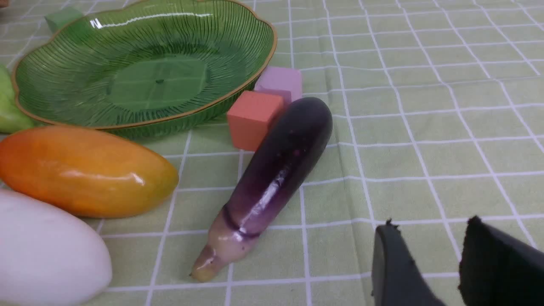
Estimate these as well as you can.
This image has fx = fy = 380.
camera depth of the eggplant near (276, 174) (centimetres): 25.7
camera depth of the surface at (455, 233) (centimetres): 25.5
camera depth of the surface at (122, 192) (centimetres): 24.9
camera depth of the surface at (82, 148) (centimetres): 25.3
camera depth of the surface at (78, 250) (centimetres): 21.8
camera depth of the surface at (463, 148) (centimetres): 31.2
